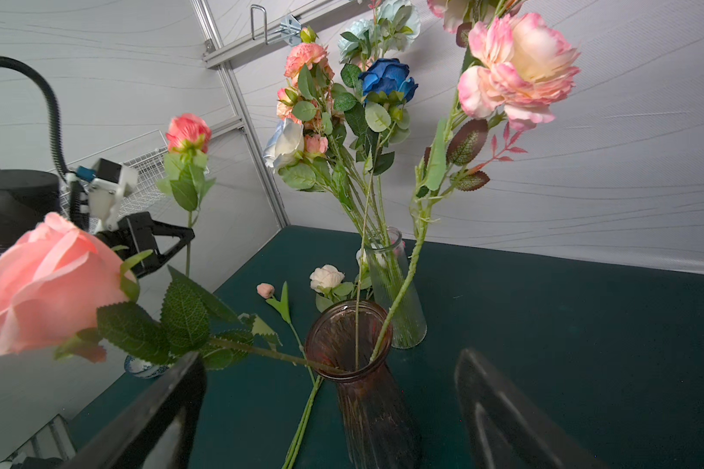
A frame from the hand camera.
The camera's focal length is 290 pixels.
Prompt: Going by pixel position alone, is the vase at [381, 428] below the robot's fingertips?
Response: Yes

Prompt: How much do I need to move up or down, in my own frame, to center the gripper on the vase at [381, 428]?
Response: Down: 28.4 centimeters

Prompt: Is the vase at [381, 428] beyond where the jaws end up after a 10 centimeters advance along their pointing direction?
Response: Yes

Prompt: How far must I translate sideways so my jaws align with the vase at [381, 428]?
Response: Right: 6.4 centimeters

